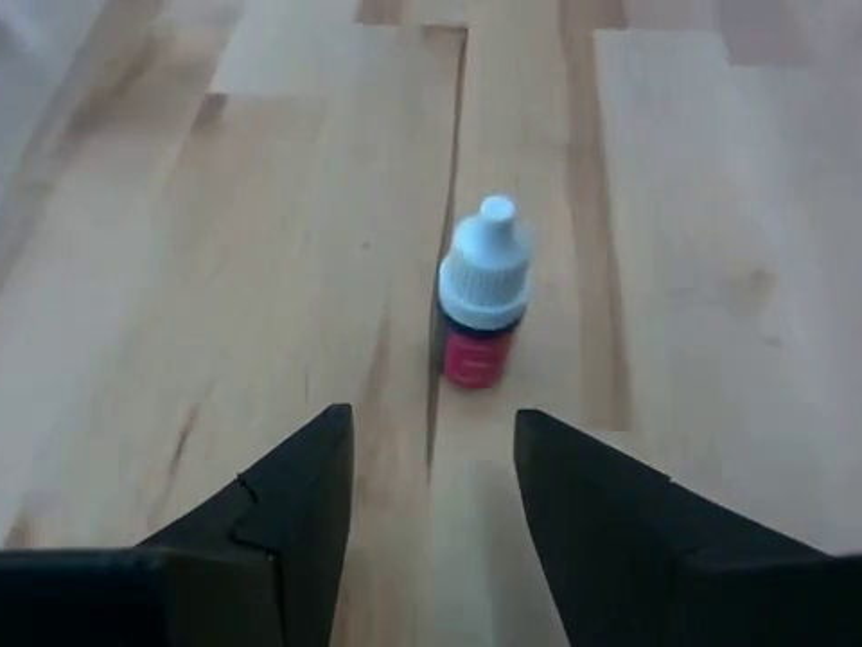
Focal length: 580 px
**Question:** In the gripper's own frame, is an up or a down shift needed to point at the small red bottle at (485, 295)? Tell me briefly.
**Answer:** The gripper should go up.

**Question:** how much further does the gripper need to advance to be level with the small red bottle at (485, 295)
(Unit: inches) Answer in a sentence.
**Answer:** To be level with the small red bottle at (485, 295), the gripper must still advance 0.3in.

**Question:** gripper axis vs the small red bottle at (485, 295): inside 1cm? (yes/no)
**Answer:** No

